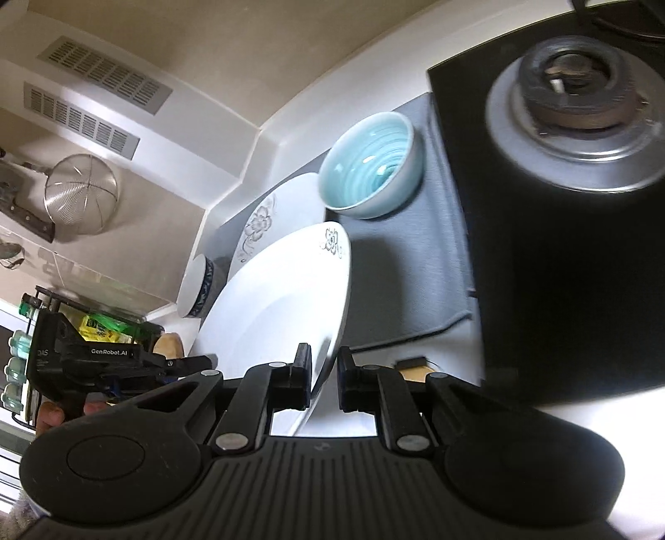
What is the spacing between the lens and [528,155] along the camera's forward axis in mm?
197

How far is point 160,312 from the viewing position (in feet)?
2.07

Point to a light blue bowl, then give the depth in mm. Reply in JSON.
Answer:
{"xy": [368, 166], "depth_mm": 321}

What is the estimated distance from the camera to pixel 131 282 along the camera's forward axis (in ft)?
1.62

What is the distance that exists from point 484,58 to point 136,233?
2.061 ft

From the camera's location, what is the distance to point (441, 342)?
20.9cm

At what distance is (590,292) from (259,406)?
19.6cm

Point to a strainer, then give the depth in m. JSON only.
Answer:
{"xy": [81, 191], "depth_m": 0.406}

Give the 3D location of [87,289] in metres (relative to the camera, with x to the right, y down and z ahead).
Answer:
(-0.543, 0.026, 0.569)

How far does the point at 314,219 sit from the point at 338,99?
0.911 feet

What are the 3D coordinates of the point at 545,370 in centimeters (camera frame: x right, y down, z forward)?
(13.4, 5.6, 14.8)

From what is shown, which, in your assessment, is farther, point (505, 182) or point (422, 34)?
point (422, 34)

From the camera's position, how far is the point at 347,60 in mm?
418

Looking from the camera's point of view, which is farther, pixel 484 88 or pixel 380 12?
pixel 380 12

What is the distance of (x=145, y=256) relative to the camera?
522mm

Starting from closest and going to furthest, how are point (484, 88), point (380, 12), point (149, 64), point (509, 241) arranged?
1. point (509, 241)
2. point (484, 88)
3. point (380, 12)
4. point (149, 64)

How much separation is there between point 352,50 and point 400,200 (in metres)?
0.33

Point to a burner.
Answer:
(578, 104)

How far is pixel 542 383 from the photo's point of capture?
0.15 meters

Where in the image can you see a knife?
(29, 216)

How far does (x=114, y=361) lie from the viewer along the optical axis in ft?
0.72
